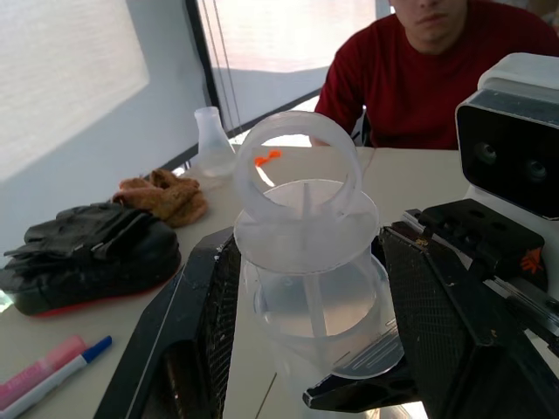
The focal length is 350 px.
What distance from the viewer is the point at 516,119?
4.12 inches

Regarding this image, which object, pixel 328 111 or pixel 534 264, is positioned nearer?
pixel 534 264

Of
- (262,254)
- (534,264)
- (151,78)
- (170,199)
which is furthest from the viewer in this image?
(151,78)

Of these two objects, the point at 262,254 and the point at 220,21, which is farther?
the point at 220,21

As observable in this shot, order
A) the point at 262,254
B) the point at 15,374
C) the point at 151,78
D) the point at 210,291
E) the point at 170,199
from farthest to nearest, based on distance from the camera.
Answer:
the point at 151,78, the point at 170,199, the point at 15,374, the point at 262,254, the point at 210,291

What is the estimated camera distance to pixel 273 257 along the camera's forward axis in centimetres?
9.5

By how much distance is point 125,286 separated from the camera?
42.3 centimetres

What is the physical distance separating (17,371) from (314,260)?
1.408 ft

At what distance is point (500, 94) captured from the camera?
0.366 feet

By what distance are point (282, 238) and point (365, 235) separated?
30 mm

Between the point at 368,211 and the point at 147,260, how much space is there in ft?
1.235

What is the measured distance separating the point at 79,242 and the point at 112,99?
48.9cm

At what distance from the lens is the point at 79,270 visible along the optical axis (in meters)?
0.413

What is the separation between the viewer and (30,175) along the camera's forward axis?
664 mm

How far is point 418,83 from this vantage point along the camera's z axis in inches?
33.12

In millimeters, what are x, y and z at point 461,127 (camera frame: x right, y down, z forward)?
(66, -31, 124)

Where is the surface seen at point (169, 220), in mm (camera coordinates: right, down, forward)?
(-176, 14, 560)

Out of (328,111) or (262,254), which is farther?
(328,111)

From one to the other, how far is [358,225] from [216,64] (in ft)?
3.569

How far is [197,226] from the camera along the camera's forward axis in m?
0.560

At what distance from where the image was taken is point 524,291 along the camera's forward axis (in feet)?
0.372

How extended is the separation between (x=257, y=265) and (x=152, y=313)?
3.9cm

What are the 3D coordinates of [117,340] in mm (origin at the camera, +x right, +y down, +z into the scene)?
(-182, 145, 388)
